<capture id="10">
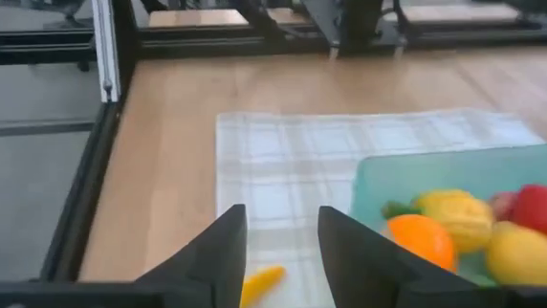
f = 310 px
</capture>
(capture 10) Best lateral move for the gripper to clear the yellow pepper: left.
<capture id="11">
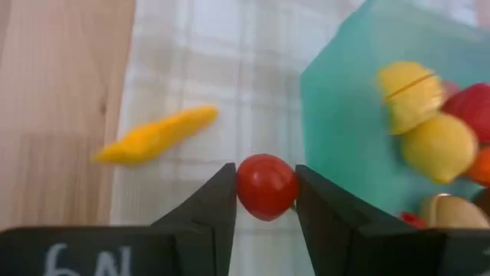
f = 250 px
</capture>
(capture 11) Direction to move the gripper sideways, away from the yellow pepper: right.
